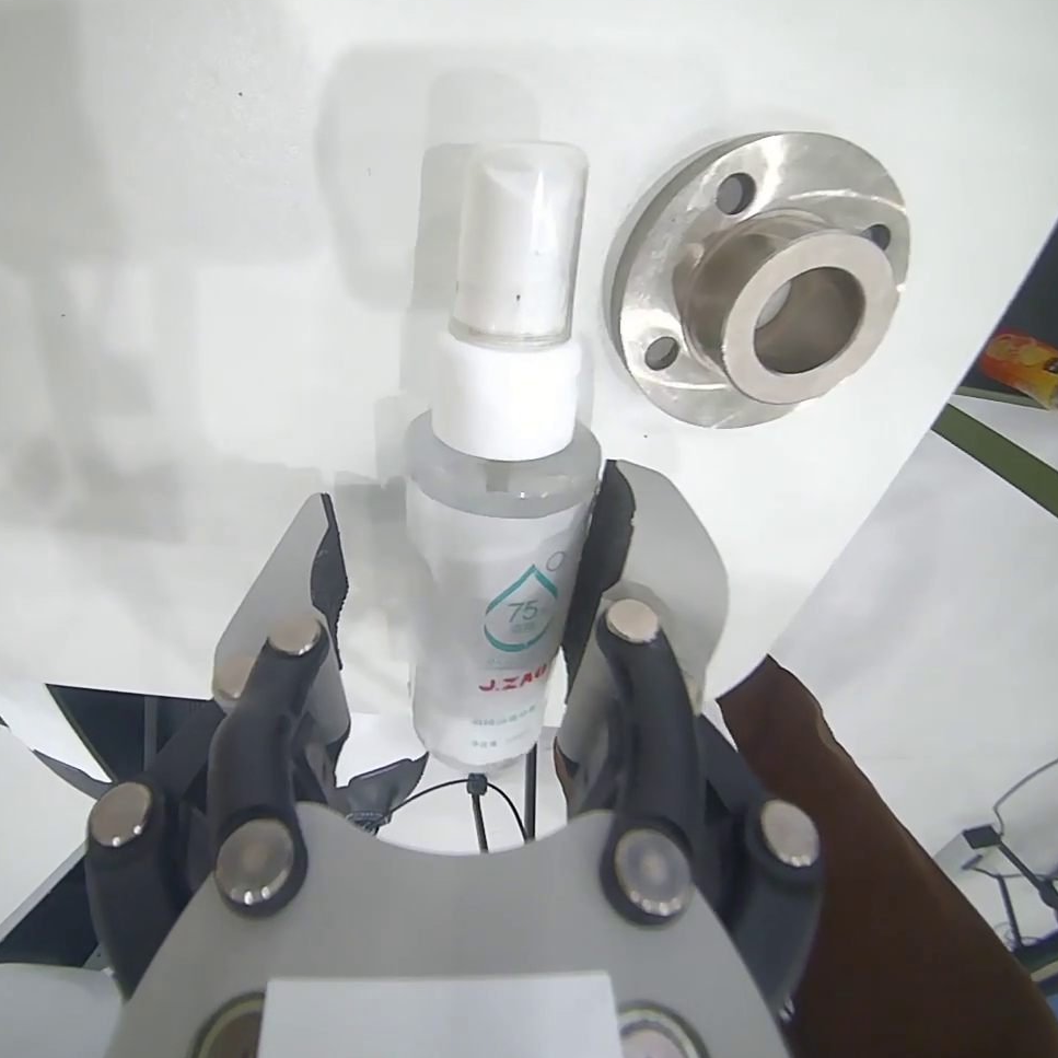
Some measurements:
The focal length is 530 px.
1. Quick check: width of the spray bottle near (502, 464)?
3.6cm
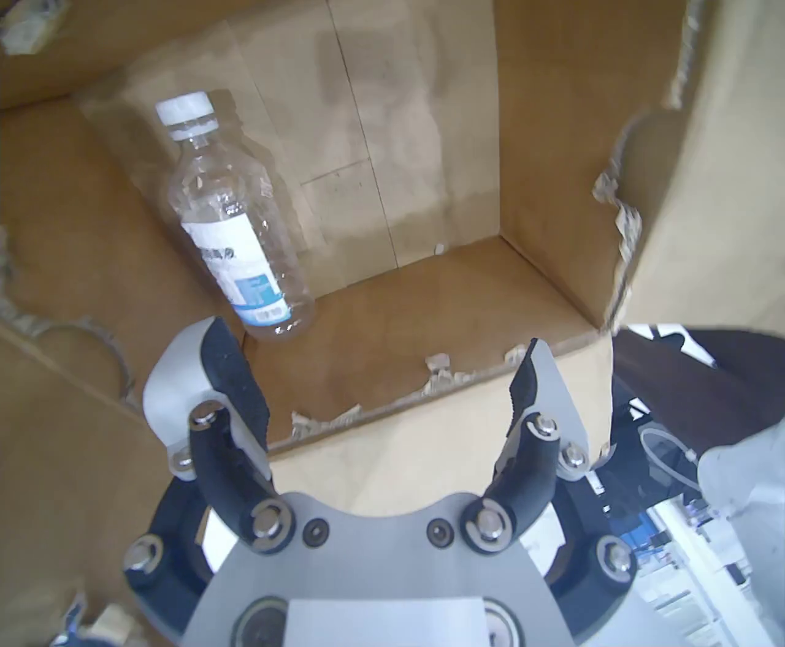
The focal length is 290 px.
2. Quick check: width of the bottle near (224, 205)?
6.3cm
